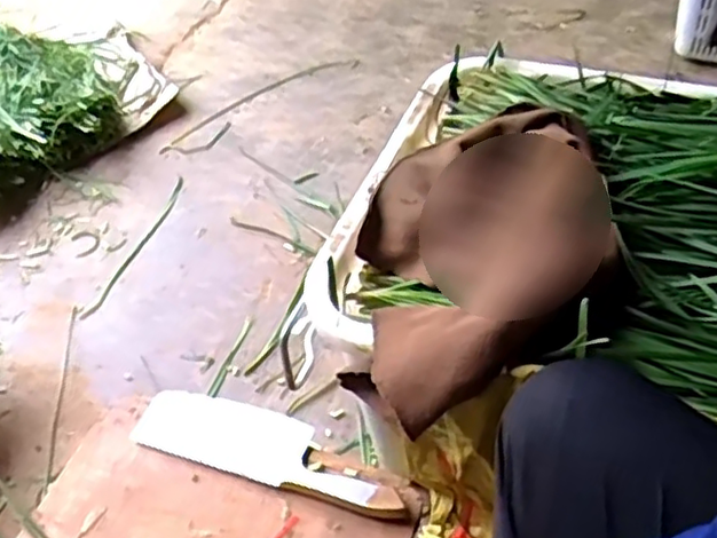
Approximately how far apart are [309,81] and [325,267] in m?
0.968

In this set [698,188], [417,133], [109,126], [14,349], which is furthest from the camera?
[109,126]

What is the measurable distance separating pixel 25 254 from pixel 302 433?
2.738 ft

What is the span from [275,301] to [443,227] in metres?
0.506

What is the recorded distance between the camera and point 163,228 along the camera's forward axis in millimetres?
1357

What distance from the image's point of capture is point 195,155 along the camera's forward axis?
1.472 meters

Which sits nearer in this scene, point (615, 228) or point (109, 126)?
point (615, 228)

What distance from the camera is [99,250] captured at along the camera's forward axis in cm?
132.2

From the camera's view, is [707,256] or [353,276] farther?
[353,276]

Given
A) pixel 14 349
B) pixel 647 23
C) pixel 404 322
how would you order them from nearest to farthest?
pixel 404 322
pixel 14 349
pixel 647 23

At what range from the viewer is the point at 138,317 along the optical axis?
1212mm

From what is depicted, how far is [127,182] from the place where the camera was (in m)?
1.441

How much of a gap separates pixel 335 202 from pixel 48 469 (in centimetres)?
63.3

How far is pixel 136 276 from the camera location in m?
1.289

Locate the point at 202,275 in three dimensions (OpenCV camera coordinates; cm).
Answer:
(-26.5, 1.1, 126.4)

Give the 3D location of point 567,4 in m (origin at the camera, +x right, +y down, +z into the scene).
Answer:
(0.483, -0.613, 1.721)

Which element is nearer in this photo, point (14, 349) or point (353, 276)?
point (353, 276)

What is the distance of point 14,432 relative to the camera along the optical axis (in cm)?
109.2

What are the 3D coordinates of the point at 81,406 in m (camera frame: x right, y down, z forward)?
(-0.410, 0.204, 1.102)

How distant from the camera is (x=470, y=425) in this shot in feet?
2.185

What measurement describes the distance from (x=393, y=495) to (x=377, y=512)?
21mm

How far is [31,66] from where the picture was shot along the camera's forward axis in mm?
1571

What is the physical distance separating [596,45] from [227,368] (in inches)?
41.89
